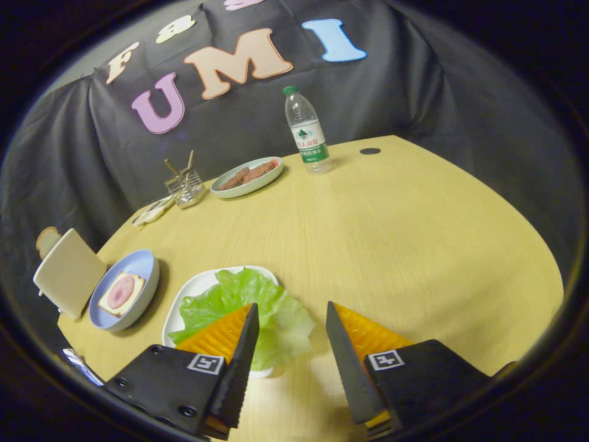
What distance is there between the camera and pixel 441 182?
11.20 inches

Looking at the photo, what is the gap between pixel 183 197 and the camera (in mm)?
536

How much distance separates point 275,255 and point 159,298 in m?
0.212

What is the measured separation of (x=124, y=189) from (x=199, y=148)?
570 mm

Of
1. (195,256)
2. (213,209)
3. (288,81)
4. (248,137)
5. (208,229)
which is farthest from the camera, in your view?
(248,137)

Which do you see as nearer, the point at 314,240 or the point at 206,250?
the point at 314,240

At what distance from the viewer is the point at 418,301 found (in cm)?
14.5

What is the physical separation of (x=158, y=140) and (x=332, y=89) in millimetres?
808

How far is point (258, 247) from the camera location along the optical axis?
0.290 metres

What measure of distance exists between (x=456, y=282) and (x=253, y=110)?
82.6 cm

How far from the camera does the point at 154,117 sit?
0.656m

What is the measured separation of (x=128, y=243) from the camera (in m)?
0.487

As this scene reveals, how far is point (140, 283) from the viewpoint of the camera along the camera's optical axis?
253mm

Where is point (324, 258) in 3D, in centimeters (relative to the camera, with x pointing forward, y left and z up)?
(23.4, -3.6, -5.1)

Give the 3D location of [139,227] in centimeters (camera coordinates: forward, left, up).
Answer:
(56.6, 55.6, -1.9)

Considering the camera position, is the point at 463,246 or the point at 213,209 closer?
the point at 463,246

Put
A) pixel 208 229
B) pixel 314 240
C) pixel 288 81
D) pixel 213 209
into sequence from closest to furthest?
1. pixel 314 240
2. pixel 208 229
3. pixel 213 209
4. pixel 288 81

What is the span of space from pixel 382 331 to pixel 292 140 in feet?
2.550

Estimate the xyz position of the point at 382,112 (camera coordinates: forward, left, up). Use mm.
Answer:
(578, -318, 458)

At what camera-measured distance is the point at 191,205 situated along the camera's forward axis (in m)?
0.547

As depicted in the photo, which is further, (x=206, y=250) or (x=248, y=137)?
(x=248, y=137)

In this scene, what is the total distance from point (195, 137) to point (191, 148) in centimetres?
5.9

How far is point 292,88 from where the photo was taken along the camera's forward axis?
330 mm
